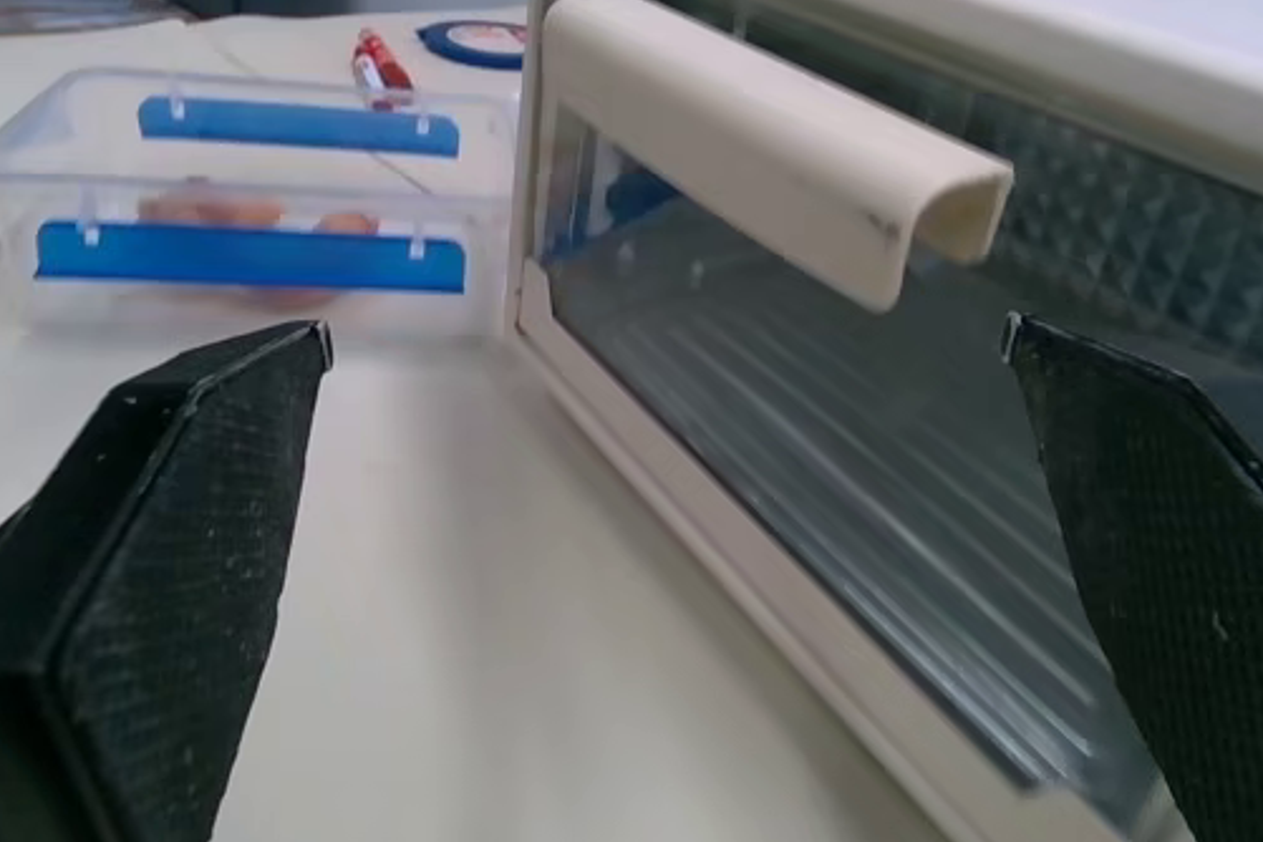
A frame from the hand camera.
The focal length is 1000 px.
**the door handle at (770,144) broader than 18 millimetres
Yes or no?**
Yes

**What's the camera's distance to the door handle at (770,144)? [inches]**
7.3

